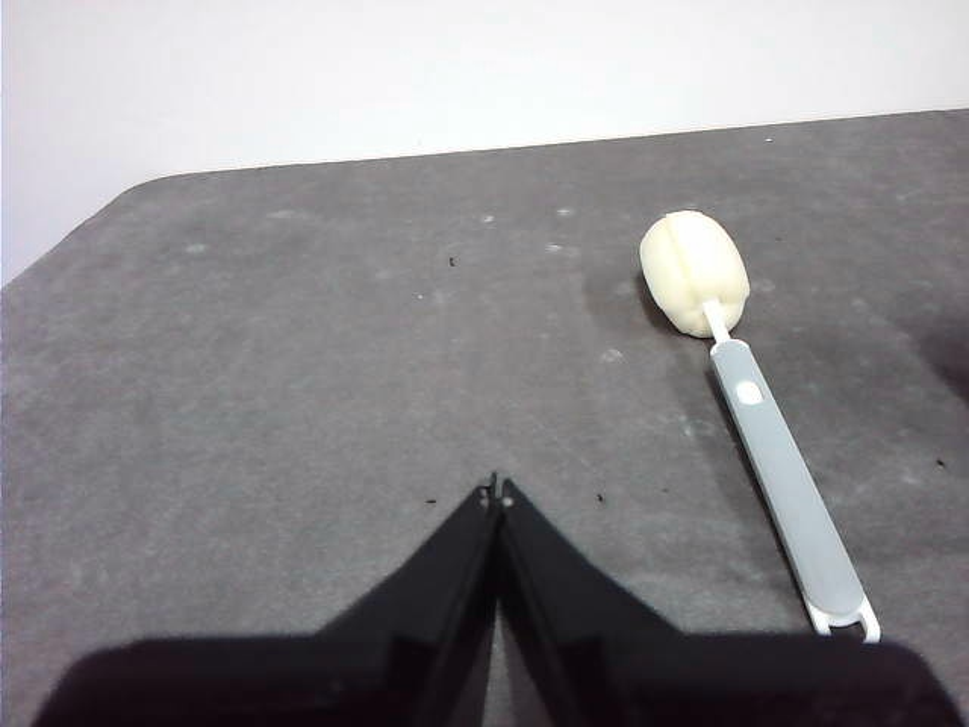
The real width of the grey handle is roughly 1.8 cm.
